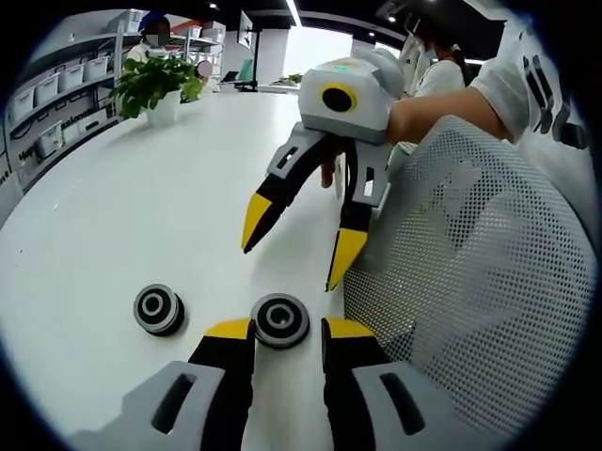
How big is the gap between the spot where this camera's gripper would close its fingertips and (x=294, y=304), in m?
0.03

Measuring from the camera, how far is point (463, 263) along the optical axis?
11.1 centimetres

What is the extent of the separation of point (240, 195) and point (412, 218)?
0.695 feet

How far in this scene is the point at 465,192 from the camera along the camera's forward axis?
0.398ft

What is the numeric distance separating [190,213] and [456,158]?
296mm

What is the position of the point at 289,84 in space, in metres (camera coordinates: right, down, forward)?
(-0.168, -2.773, 3.085)

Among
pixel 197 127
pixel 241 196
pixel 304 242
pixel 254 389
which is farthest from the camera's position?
pixel 197 127

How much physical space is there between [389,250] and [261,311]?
13.4cm

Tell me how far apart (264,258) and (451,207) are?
0.589 ft

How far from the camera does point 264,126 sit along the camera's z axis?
52.4 cm

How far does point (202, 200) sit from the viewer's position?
24.3cm

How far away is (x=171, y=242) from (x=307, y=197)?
184 mm

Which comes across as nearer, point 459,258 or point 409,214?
point 459,258

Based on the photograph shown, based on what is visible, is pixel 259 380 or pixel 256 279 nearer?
pixel 259 380

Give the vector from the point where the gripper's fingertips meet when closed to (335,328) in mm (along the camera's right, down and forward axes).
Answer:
(16, -7, -23)

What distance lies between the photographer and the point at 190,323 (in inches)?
5.15

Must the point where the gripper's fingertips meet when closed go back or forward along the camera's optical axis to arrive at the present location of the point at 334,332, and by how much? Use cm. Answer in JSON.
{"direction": "back", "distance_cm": 2.6}

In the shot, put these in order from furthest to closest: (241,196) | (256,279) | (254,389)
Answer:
1. (241,196)
2. (256,279)
3. (254,389)

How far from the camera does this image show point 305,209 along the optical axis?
0.26m

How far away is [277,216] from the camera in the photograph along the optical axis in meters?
0.18

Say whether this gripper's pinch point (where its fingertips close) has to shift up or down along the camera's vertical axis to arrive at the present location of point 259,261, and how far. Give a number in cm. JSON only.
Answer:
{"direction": "up", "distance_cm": 2.7}

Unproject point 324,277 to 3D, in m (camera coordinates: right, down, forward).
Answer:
(0.025, 0.046, 0.185)

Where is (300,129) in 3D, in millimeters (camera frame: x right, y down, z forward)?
(2, -95, 173)

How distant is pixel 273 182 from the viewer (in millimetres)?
165

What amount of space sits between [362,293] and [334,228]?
8.7 centimetres

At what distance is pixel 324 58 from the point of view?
11.595 ft

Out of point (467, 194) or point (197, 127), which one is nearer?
point (467, 194)
